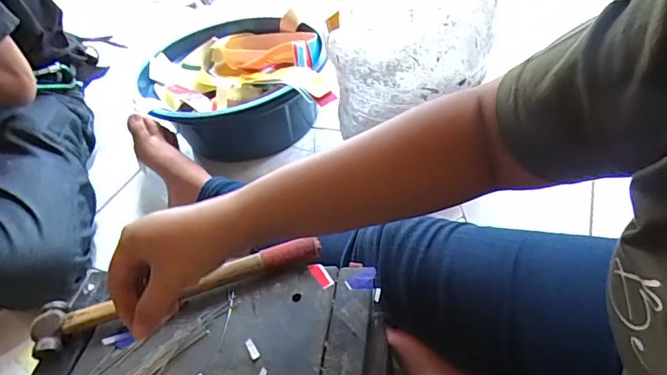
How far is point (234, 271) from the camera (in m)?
0.386
